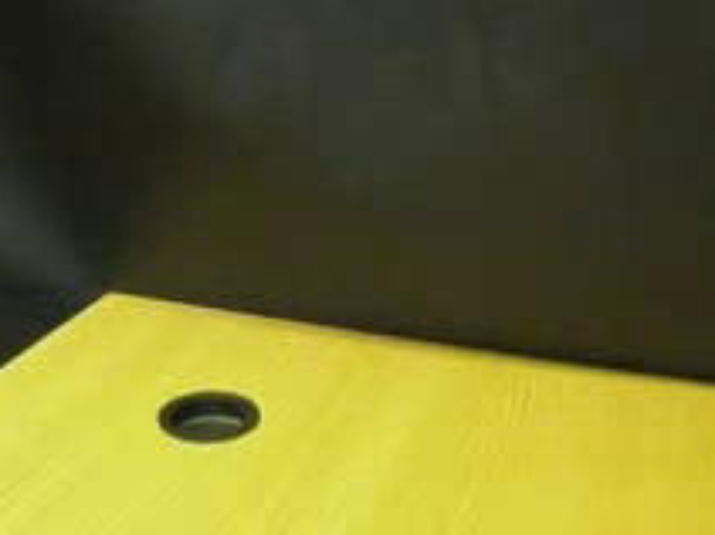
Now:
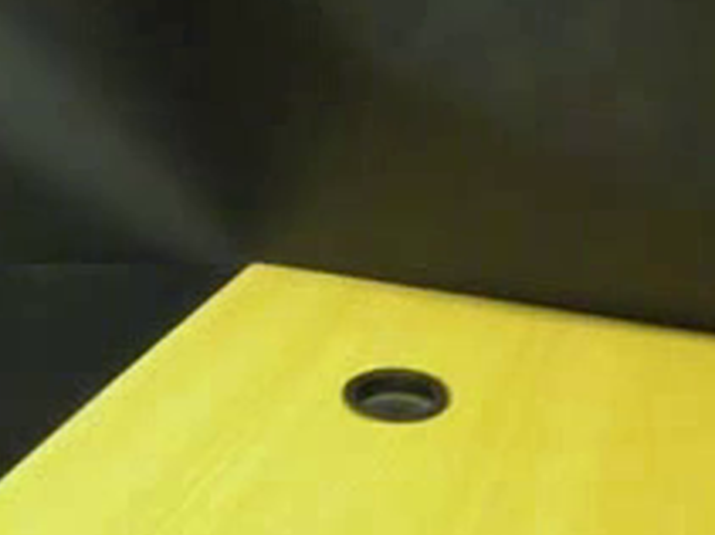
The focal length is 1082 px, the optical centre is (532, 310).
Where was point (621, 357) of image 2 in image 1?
[434, 378]
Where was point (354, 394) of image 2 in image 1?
[170, 417]
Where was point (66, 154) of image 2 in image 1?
out of view
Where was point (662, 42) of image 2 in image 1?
[462, 72]
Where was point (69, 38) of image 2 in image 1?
out of view
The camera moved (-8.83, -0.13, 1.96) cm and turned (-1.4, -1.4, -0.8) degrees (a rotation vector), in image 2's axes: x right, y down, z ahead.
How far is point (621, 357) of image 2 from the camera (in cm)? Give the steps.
Match in image 1: (434, 378)
Lens distortion: too large to triangulate
Estimated depth ≈ 58.1 cm
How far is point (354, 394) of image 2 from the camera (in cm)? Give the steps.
Match in image 1: (170, 417)
Lens distortion: too large to triangulate
Estimated depth ≈ 50.2 cm
